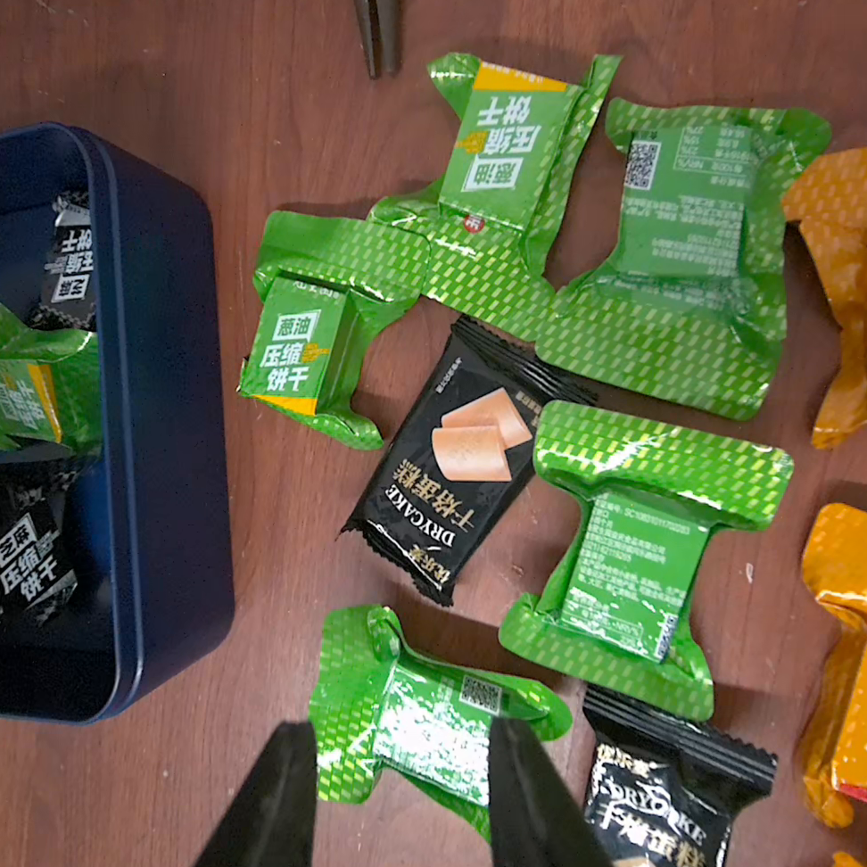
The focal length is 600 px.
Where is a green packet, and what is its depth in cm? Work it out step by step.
Pixel: (663, 484)
Edges: (598, 684), (672, 425)
Size in the image = sqrt((672 - 598)**2 + (684 - 425)**2) = 269 px
Actual size ~ 7.6 cm
Distance from the camera = focal length * actual size / size in the image = 600 * 7.6 / 269 = 17.0 cm
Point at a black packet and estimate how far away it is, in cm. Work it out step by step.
Pixel: (425, 518)
Edges: (386, 558), (531, 353)
Size in the image = sqrt((531 - 386)**2 + (558 - 353)**2) = 251 px
Actual size ~ 7.9 cm
Distance from the camera = focal length * actual size / size in the image = 600 * 7.9 / 251 = 18.9 cm
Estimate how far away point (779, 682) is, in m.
0.18
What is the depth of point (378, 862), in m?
0.22
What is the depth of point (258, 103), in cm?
23.4
